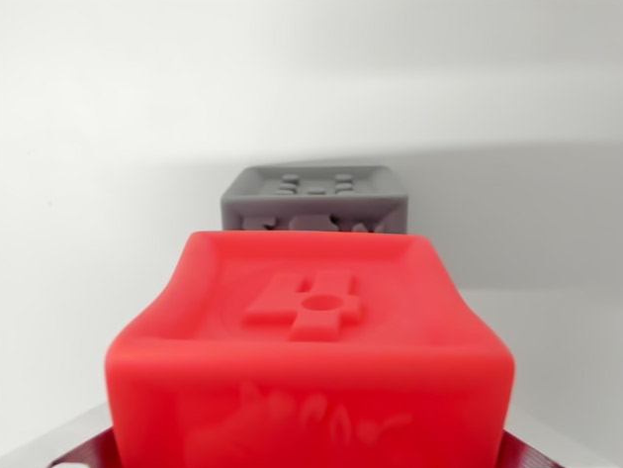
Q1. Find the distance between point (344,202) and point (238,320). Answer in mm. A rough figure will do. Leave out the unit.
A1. 69

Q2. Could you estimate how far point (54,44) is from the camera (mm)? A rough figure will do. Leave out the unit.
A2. 179

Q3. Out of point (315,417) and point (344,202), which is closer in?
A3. point (315,417)

